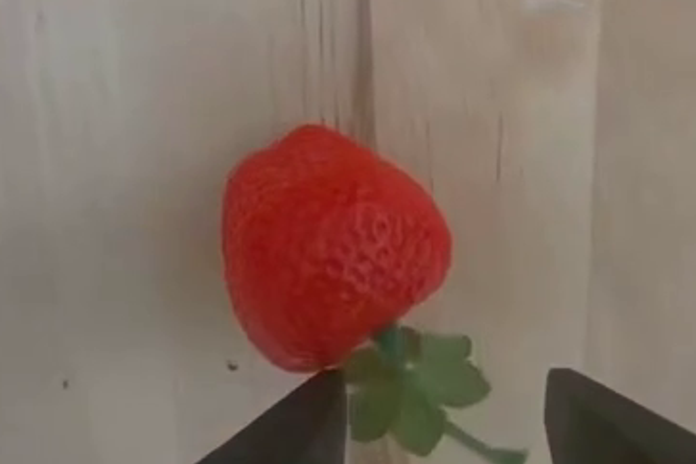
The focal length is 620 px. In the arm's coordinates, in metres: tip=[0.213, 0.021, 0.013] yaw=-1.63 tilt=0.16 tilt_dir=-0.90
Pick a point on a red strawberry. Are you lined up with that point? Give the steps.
Red strawberry: pixel (334, 250)
Where the gripper would land: (438, 351)
Gap right in the picture ≈ -0.021 m
Gap up in the picture ≈ 0.025 m
Picture right, in the arm's axes = (cos(yaw), sin(yaw)) = (cos(-1.63), sin(-1.63)) = (-0.059, -0.998)
Picture up, in the arm's axes = (-sin(yaw), cos(yaw)) = (0.998, -0.059)
Move = gap right × picture right + gap up × picture up = -0.021 × (-0.059, -0.998) + 0.025 × (0.998, -0.059) = (0.026, 0.019) m
New position = tip + move = (0.213, 0.021) + (0.026, 0.019) = (0.239, 0.040) m
Distance to move = √(0.026² + 0.019²) = 0.032 m
Lined up (within 0.02 m)? 0.032 ≥ 0.02, so no
